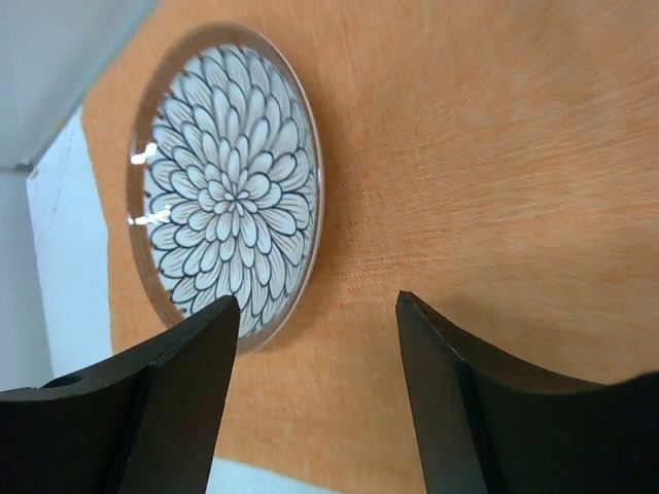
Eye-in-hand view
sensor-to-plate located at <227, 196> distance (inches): 11.1
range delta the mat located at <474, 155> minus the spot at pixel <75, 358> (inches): -14.4
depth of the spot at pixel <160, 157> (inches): 12.3
